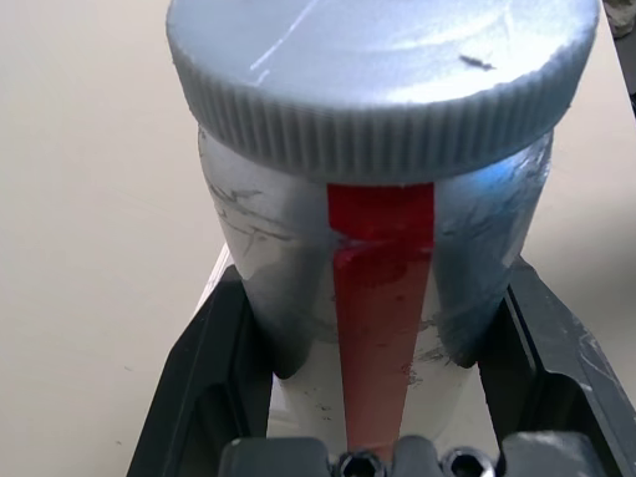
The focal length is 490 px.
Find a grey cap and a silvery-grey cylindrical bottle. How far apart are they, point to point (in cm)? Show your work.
Grey cap: pixel (337, 61), depth ~ 5.3 cm
Silvery-grey cylindrical bottle: pixel (378, 91), depth ~ 5.0 cm
Gap across the image ~ 0.6 cm
Depth gap = 5.3 - 5.0 = 0.3 cm
Total distance = sqrt(gap across the image**2 + depth gap**2) = sqrt(0.6**2 + 0.3**2) = 0.7 cm
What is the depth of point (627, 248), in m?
0.309
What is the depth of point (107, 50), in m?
0.495
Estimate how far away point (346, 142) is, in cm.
5.2
